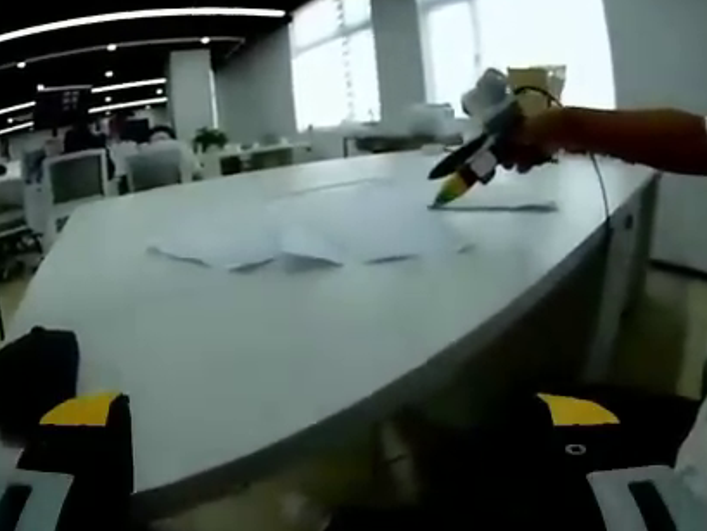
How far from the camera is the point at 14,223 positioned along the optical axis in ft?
7.330

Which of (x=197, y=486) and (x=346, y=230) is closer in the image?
(x=197, y=486)

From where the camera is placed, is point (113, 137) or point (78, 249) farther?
point (113, 137)

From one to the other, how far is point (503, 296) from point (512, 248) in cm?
12.0

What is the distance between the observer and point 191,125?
17.253 feet

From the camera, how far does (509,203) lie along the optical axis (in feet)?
1.816

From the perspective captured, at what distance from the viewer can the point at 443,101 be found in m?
2.973

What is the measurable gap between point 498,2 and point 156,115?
5763 millimetres

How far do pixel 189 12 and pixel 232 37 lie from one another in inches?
72.92

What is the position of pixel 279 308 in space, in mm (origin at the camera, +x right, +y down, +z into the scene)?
(-56, 34, 274)

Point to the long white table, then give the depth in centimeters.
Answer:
(254, 351), 22.0 centimeters

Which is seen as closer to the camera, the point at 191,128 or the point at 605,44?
the point at 605,44

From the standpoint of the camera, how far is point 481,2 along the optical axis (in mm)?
2292

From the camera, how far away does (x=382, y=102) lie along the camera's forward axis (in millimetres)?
3506

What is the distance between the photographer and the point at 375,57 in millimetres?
3355

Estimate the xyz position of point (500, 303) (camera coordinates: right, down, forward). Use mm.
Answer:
(111, 30, 258)

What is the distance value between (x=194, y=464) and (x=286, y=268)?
233mm

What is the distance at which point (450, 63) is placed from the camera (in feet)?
9.058
